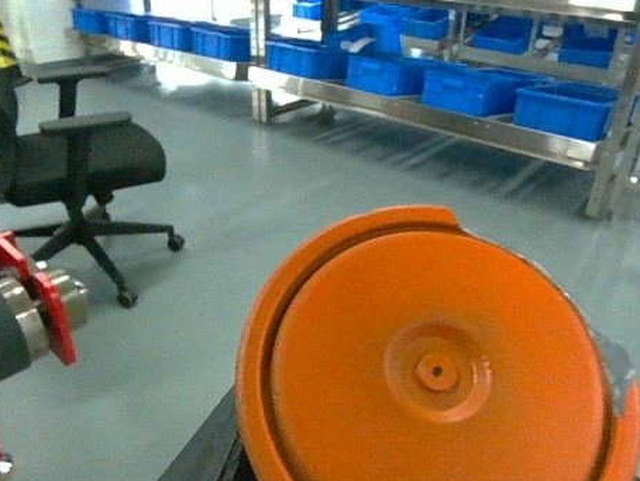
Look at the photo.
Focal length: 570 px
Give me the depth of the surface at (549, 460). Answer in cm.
6.3 centimetres, roughly.
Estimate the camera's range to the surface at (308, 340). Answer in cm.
The surface at (308, 340) sits about 6.7 centimetres away.
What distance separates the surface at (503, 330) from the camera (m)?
Roughly 0.066 metres from the viewpoint.
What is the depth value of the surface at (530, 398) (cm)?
Looks like 6.5 centimetres.
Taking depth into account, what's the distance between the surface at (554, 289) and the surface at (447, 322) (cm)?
It's about 1.4 centimetres.
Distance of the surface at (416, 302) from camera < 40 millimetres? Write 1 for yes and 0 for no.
0
